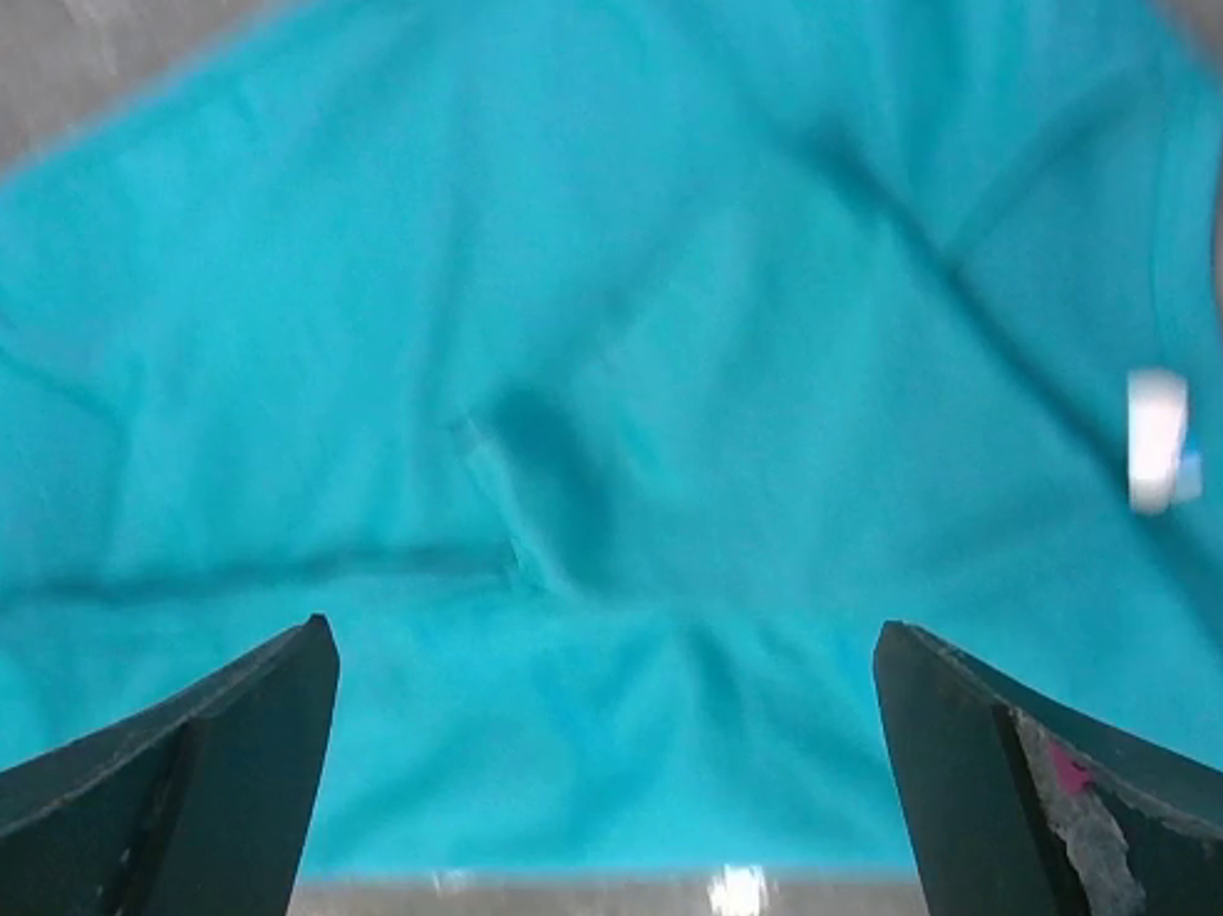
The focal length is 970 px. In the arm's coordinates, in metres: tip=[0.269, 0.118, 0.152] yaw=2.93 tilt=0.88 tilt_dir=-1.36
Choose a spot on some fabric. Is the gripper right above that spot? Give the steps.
Fabric: pixel (616, 309)
Going straight down, the gripper lands at: (815, 549)
Offset right in the picture ~ -0.061 m
Offset up in the picture ~ 0.068 m
Picture right, in the arm's axes = (cos(yaw), sin(yaw)) = (cos(2.93), sin(2.93)) = (-0.978, 0.210)
Picture up, in the arm's axes = (-sin(yaw), cos(yaw)) = (-0.210, -0.978)
Move = offset right * picture right + offset up * picture up = -0.061 * (-0.978, 0.210) + 0.068 * (-0.210, -0.978) = (0.045, -0.079) m
Goal = tip + move = (0.269, 0.118) + (0.045, -0.079) = (0.314, 0.039) m
Distance to move = sqrt(0.045**2 + (-0.079)**2) = 0.091 m
Lined up (within 0.02 m)? 0.091 >= 0.02, so no
